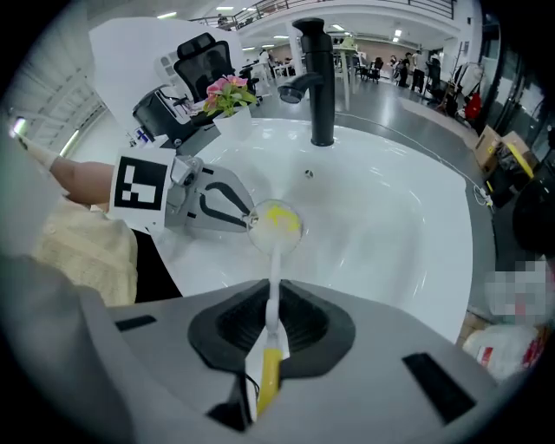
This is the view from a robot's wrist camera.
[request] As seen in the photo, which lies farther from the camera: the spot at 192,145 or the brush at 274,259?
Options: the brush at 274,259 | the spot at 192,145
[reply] the spot at 192,145
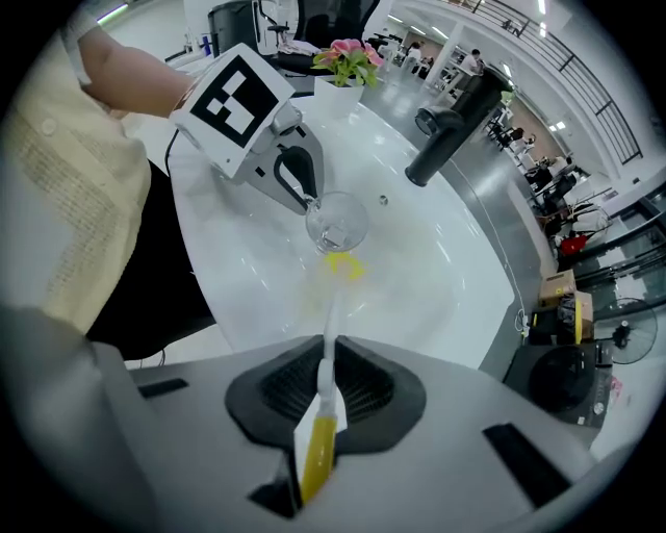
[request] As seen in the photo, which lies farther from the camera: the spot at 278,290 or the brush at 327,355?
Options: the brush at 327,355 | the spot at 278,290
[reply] the spot at 278,290
